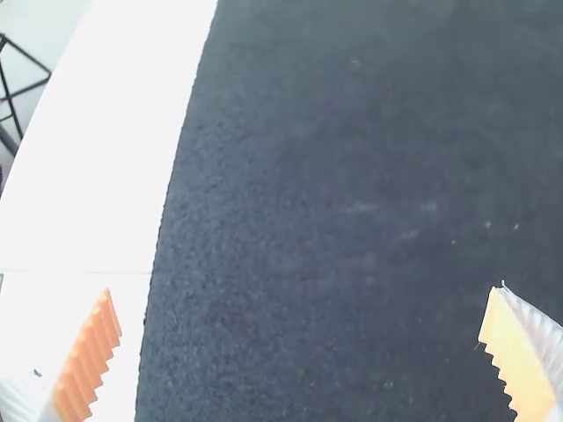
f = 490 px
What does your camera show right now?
I see a dark, speckled flat surface next to a bright white strip, with my two ridged orange and white fingers at the lower corners.

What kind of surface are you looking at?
A dark, speckled flat surface

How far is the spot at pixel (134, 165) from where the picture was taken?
19.3in

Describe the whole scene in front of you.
A dark grey-black surface with small pale specks and faint smudges fills most of the view, and no separate object is resting on it. Along the left is a bright white area, with some thin dark bars beyond it in the upper left corner. My gripper's ridged fingertips, orange and pale yellow-orange, show at the bottom left and bottom right.

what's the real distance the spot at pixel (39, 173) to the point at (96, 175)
3.9in

